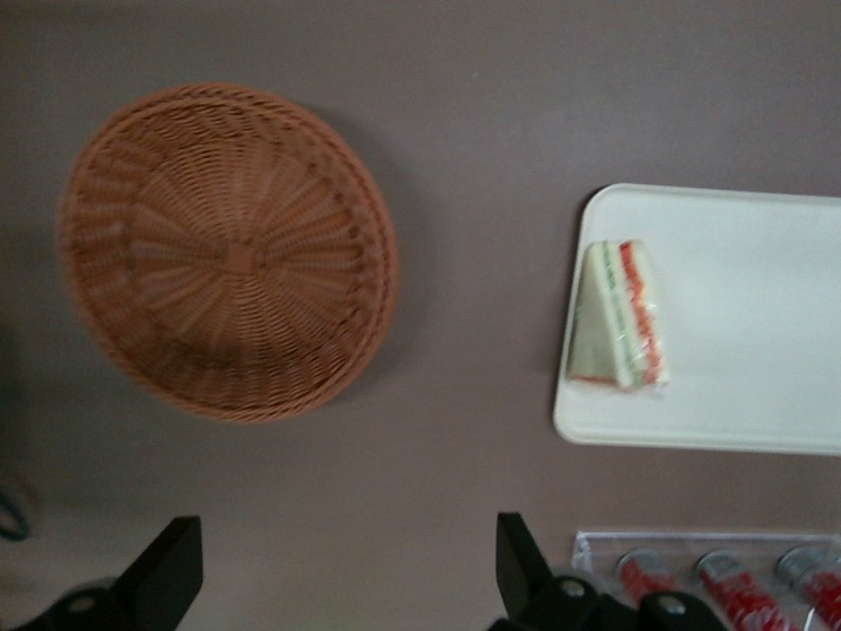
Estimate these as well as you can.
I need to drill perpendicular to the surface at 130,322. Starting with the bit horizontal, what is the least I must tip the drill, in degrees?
57°.
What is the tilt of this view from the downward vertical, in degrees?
14°.
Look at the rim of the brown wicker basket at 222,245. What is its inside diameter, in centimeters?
27 cm.
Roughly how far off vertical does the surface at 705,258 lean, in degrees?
90°.
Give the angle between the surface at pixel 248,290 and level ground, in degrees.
2°.
